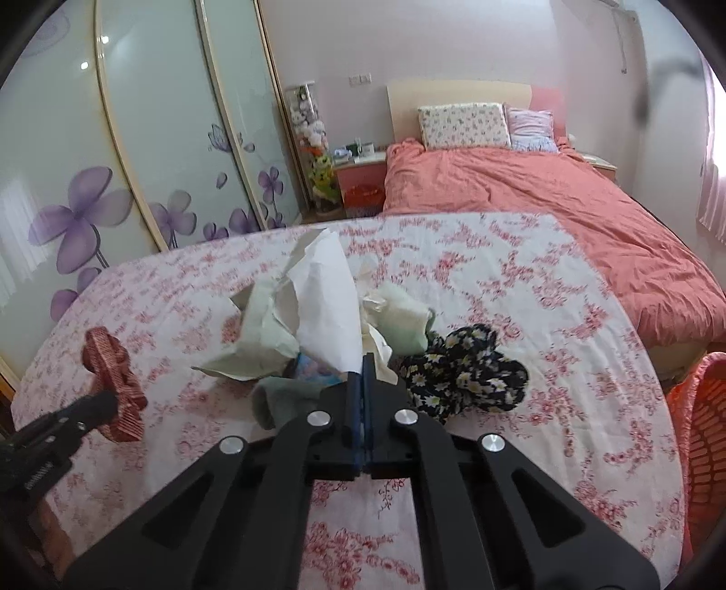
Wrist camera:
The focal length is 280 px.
How far back from the lens is pixel (302,375), in m? Round it. Return JSON.
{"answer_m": 0.20}

Pixel (497,382) is how far from the camera, in m? Round it. Return JSON.
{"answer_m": 0.14}

Can you tell how far pixel (389,277) is from the camera, in m? Round it. Return JSON.
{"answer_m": 0.30}

From where this photo was taken, how far away is pixel (492,205), in m? Round it. Return JSON.
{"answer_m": 0.95}

Who's closer to the camera, pixel (146,418) or pixel (155,190)? Return JSON.
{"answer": "pixel (146,418)"}

need distance pixel (497,382) to pixel (492,205)
(in m) Round it. Return JSON.
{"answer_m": 1.00}

